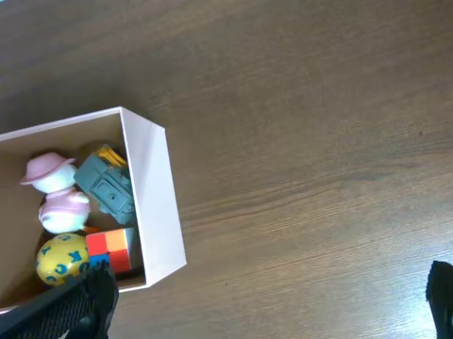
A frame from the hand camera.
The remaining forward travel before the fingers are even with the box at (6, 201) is 23.9 centimeters.
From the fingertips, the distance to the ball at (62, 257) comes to 35.7 centimeters.
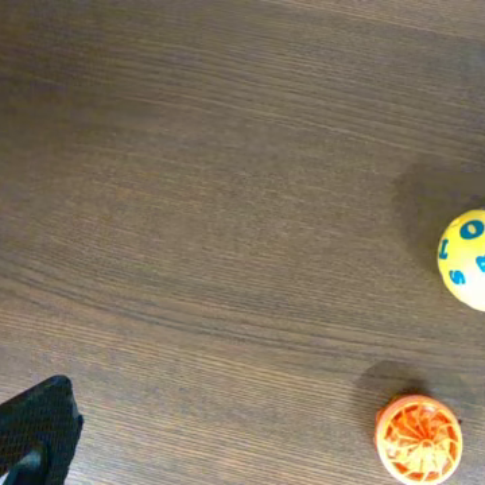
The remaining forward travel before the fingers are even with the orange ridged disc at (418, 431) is 11.7 centimeters.
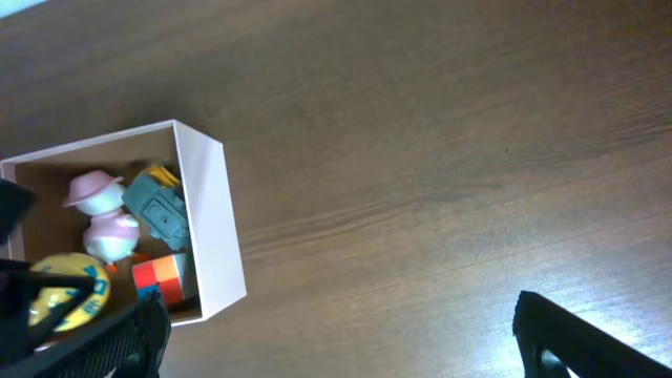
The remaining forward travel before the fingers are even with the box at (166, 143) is 28.2 centimeters.
